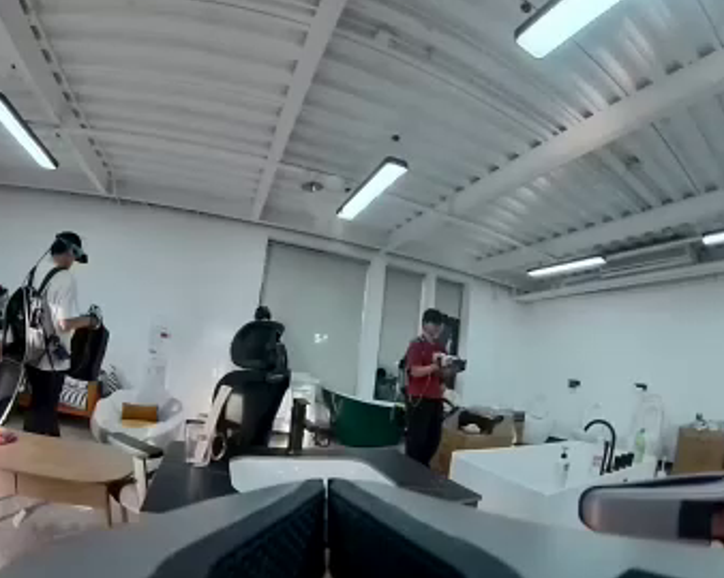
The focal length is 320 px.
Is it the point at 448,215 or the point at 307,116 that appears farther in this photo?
the point at 448,215

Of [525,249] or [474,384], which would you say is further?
[474,384]

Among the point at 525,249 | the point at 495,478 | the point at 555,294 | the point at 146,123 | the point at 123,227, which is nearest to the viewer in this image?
the point at 495,478

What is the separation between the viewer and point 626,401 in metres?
3.905

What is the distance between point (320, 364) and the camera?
14.374ft

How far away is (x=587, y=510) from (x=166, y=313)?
418.1 centimetres

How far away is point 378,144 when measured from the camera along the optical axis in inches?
106.08

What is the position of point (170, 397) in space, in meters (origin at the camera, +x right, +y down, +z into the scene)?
(-2.018, 1.122, 2.930)

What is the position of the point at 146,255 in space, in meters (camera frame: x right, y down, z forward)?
(-2.622, -0.460, 3.475)

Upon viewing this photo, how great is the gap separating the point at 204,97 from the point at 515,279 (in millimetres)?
5230

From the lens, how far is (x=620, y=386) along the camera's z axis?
4.060m

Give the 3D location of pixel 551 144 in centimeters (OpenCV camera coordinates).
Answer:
(150.6, -116.2, 233.3)

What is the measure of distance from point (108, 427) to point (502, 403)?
19.111 ft

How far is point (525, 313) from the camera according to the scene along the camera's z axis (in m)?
5.925

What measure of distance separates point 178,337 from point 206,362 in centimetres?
46.9

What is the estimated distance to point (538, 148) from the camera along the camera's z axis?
2441 mm

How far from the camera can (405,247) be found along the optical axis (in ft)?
16.186

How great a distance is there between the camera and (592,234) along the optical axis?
11.786 ft

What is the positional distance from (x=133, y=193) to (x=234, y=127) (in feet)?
6.188

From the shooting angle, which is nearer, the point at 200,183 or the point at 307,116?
the point at 307,116

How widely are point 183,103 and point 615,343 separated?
610.7cm

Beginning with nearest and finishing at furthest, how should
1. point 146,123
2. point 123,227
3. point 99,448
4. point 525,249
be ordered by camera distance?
point 99,448, point 146,123, point 123,227, point 525,249

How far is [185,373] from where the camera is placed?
3484mm
